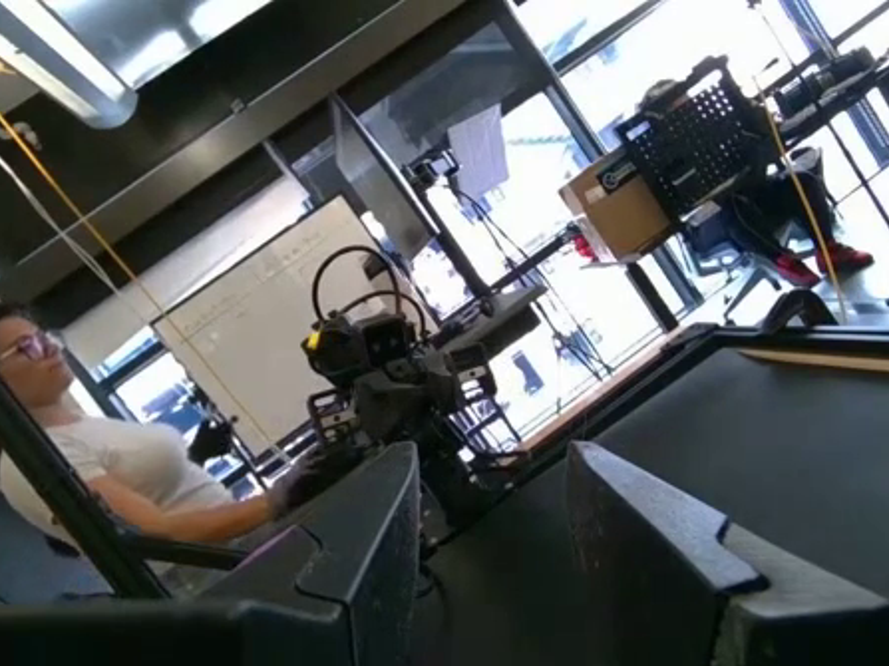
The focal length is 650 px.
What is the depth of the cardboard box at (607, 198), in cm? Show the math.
Physical size ≈ 38.4 cm
Endpoints: (586, 168), (645, 253)
Apparent size = sqrt((645 - 586)^2 + (253 - 168)^2) = 103 px
Depth = focal length * physical size / apparent size = 650 * 38.4 / 103 = 242.3 cm
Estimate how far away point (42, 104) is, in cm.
341.9
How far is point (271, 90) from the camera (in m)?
3.51
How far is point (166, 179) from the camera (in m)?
3.50
